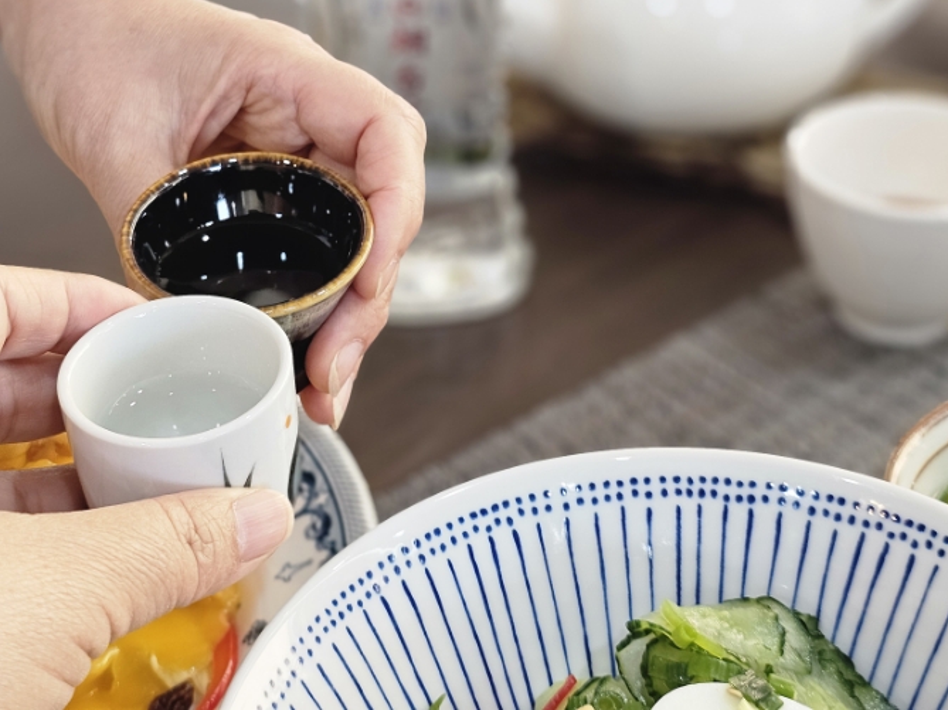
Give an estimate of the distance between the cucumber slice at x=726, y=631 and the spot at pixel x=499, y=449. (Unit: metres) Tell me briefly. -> Somewhere around 0.180 metres.
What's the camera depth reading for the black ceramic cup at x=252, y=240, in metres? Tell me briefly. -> It's about 0.436 metres away.
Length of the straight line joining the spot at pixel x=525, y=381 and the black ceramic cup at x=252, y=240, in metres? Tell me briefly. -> About 0.199 metres.
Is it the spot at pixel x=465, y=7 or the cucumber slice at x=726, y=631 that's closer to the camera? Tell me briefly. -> The cucumber slice at x=726, y=631, by the look of it.
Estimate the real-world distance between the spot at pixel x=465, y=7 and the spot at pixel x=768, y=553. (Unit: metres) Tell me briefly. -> approx 0.305 metres
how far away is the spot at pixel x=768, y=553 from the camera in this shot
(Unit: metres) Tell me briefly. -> The depth is 0.402 metres.
